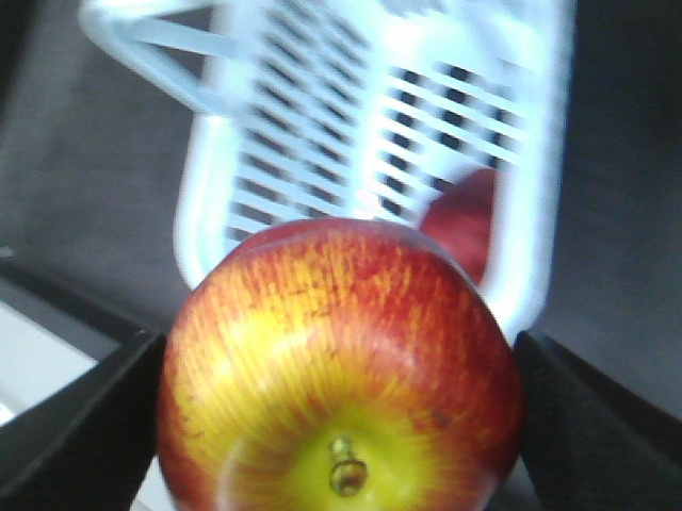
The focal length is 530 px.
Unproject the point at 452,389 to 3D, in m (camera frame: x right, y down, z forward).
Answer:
(0.018, 0.025, 0.090)

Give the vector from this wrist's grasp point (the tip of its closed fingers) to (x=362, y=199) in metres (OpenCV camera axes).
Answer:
(0.014, -0.061, 0.305)

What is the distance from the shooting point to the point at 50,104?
0.678 m

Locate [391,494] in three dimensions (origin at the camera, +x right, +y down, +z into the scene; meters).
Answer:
(0.008, 0.043, 0.091)

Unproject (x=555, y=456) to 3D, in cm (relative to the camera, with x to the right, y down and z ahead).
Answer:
(3.9, 4.0, 10.0)

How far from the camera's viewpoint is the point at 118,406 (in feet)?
0.306

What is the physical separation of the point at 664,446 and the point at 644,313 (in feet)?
0.917

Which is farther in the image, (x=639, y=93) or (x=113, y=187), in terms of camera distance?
(x=113, y=187)

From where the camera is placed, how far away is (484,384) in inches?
3.73

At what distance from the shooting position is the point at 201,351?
93 millimetres

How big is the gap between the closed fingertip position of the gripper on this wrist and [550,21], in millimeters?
195

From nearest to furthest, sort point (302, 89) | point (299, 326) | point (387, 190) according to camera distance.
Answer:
point (299, 326) → point (302, 89) → point (387, 190)

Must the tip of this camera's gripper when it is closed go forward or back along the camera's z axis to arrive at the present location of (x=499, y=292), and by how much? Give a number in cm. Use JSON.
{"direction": "forward", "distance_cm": 10.8}

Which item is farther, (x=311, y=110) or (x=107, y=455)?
(x=311, y=110)

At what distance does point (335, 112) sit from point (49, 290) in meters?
0.392

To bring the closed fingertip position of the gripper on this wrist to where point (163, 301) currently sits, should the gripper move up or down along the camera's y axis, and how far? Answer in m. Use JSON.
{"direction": "down", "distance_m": 0.030}

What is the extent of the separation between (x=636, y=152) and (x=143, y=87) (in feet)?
1.640

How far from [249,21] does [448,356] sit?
291mm

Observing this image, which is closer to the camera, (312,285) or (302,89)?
(312,285)

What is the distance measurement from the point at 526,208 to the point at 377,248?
5.73 inches

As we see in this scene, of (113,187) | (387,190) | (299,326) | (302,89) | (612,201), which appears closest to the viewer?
(299,326)

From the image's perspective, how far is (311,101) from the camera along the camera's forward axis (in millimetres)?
383

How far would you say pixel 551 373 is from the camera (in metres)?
0.101

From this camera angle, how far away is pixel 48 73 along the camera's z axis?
698mm

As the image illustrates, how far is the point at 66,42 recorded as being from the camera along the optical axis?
0.699m

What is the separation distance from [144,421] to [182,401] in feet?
0.065

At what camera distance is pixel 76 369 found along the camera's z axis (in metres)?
0.495
